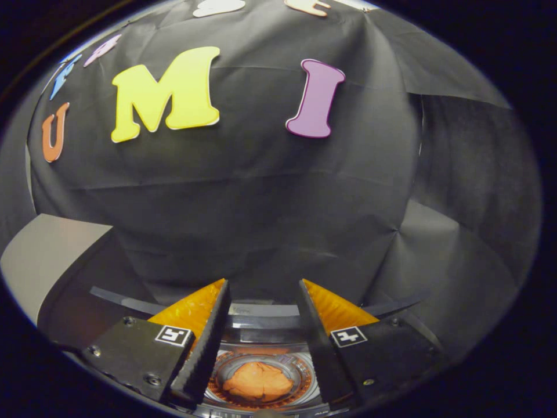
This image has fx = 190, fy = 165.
[request] Estimate the camera's range to the point at column 149, row 98. [inches] No need to be exact. Tell me briefly.
[reply] Approximately 13 inches.
[request] what depth is the point at column 419, row 238 at
[inches] No need to be exact. Tell me briefly.
[reply] About 17 inches.
[request] Any idea how far the point at column 224, row 86 is from the point at column 419, row 238 (inches)? No need to be exact. Tell me briefly.
[reply] The distance is about 29 inches.
